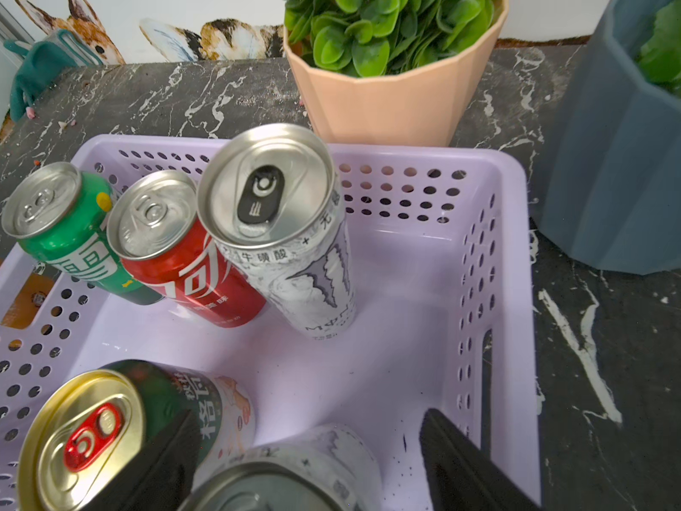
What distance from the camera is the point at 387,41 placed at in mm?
173

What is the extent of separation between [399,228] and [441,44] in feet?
0.394

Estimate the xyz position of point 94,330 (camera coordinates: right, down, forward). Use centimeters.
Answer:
(-23.3, 6.6, 24.6)

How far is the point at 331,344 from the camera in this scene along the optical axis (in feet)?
0.730

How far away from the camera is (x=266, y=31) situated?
39.5cm

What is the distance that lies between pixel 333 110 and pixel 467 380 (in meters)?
0.174

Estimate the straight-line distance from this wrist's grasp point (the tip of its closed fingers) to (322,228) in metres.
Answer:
0.062

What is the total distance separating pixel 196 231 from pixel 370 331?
0.142 m

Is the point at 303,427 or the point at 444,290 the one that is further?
the point at 444,290

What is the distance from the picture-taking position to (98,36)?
0.438 meters

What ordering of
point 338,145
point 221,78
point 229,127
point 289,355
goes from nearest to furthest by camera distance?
point 338,145 < point 289,355 < point 229,127 < point 221,78

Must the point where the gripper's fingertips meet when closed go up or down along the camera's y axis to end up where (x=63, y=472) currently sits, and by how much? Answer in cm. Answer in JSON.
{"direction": "down", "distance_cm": 2.7}

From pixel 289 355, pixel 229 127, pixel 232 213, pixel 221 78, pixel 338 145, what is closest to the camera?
pixel 232 213

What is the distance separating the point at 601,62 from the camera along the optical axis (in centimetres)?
15.4

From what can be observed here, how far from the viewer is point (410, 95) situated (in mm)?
168

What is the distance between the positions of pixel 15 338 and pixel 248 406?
0.615 feet

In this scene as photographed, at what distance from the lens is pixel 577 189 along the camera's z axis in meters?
0.187

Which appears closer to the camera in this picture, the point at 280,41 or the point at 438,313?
the point at 438,313

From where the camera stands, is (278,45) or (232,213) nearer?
(232,213)

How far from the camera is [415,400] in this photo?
7.98 inches

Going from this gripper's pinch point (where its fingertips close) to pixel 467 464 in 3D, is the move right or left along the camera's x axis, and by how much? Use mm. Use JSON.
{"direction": "right", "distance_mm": 40}

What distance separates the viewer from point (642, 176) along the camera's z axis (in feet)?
0.498

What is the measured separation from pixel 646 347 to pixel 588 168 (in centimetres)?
12.0

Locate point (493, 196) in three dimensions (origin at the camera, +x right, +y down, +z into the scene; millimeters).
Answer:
(90, -33, 182)

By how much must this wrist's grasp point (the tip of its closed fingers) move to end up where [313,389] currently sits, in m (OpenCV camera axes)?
(-0.011, 0.041, 0.117)

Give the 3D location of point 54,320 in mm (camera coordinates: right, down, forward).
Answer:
(-243, 52, 216)

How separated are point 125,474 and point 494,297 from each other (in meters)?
0.164
